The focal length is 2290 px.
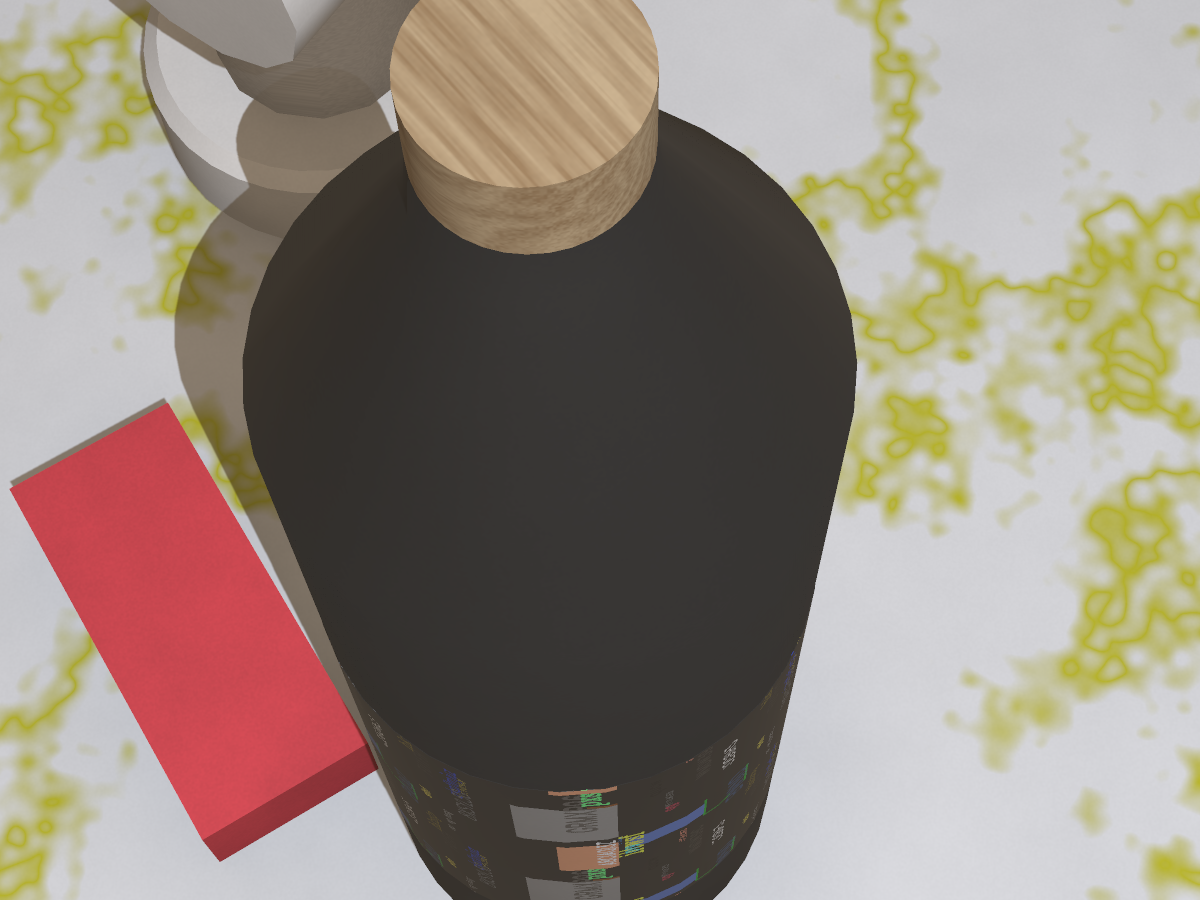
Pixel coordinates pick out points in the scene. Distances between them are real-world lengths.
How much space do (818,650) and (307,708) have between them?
0.124m

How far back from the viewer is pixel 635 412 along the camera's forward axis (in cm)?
28.7

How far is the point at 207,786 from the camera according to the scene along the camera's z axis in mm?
518

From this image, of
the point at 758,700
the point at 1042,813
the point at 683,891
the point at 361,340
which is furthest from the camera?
the point at 1042,813

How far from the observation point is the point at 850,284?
58.9cm

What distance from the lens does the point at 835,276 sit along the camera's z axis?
0.330 metres

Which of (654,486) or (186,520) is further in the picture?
(186,520)

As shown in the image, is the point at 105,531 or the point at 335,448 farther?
the point at 105,531

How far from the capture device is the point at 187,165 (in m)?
0.588

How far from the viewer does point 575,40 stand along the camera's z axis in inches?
10.07

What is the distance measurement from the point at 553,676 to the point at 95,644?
0.238m

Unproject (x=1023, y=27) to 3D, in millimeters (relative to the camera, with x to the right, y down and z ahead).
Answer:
(114, -114, 618)

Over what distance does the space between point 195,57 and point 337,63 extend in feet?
0.158

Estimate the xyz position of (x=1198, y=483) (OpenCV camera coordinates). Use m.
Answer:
(0.148, 0.008, 0.567)

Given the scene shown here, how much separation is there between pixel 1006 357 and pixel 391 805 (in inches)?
7.52

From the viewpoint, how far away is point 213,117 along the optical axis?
1.871ft

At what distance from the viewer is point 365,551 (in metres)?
0.308
